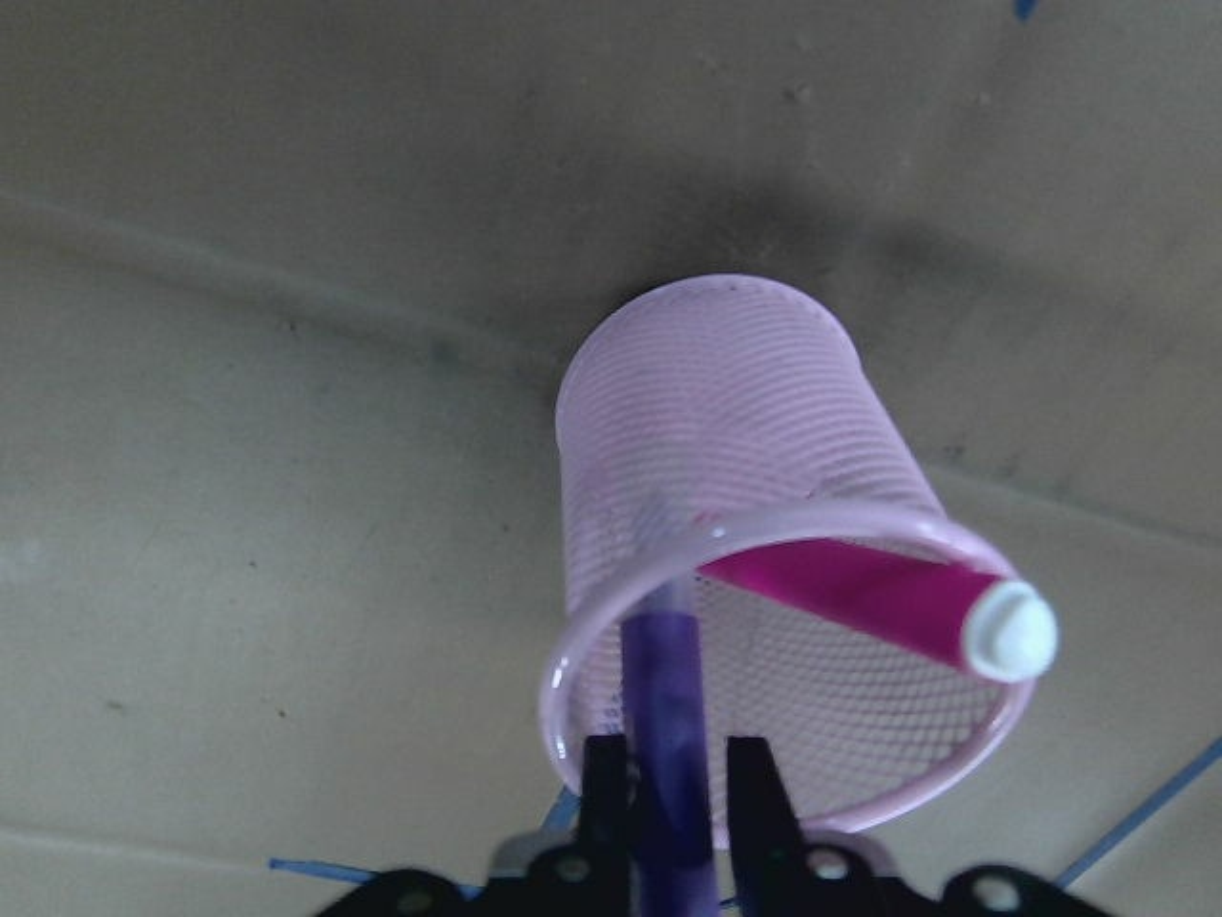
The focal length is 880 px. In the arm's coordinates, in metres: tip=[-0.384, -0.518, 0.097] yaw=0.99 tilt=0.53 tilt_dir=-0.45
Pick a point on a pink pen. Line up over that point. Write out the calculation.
Pink pen: pixel (860, 595)
Where the gripper would land: (684, 779)
Gap right in the image ≈ 0.033 m
Gap up in the image ≈ 0.030 m
Image right, in the arm's axes = (cos(yaw), sin(yaw)) = (cos(0.99), sin(0.99)) = (0.549, 0.836)
Image up, in the arm's axes = (-sin(yaw), cos(yaw)) = (-0.836, 0.549)
Move = gap right · image right + gap up · image up = 0.033 · (0.549, 0.836) + 0.030 · (-0.836, 0.549) = (-0.007, 0.044) m
Target = tip + move = (-0.384, -0.518) + (-0.007, 0.044) = (-0.391, -0.474) m
Distance to move = √((-0.007)² + 0.044²) = 0.045 m
Lined up already (within 0.02 m)? 0.045 ≥ 0.02, so no
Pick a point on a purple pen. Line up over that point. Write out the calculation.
Purple pen: pixel (669, 698)
Where the gripper would land: (684, 779)
Gap right in the image ≈ -0.003 m
Gap up in the image ≈ 0.019 m
Image right, in the arm's axes = (cos(yaw), sin(yaw)) = (cos(0.99), sin(0.99)) = (0.549, 0.836)
Image up, in the arm's axes = (-sin(yaw), cos(yaw)) = (-0.836, 0.549)
Move = gap right · image right + gap up · image up = -0.003 · (0.549, 0.836) + 0.019 · (-0.836, 0.549) = (-0.018, 0.008) m
Target = tip + move = (-0.384, -0.518) + (-0.018, 0.008) = (-0.402, -0.510) m
Distance to move = √((-0.018)² + 0.008²) = 0.01970 m
Lined up already (within 0.02 m)? 0.01970 < 0.02, so yes
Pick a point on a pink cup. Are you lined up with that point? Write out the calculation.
Pink cup: pixel (726, 402)
Where the gripper would land: (684, 779)
Gap right in the image ≈ 0.013 m
Gap up in the image ≈ 0.051 m
Image right, in the arm's axes = (cos(yaw), sin(yaw)) = (cos(0.99), sin(0.99)) = (0.549, 0.836)
Image up, in the arm's axes = (-sin(yaw), cos(yaw)) = (-0.836, 0.549)
Move = gap right · image right + gap up · image up = 0.013 · (0.549, 0.836) + 0.051 · (-0.836, 0.549) = (-0.035, 0.039) m
Target = tip + move = (-0.384, -0.518) + (-0.035, 0.039) = (-0.419, -0.479) m
Distance to move = √((-0.035)² + 0.039²) = 0.052 m
Lined up (within 0.02 m)? 0.052 ≥ 0.02, so no
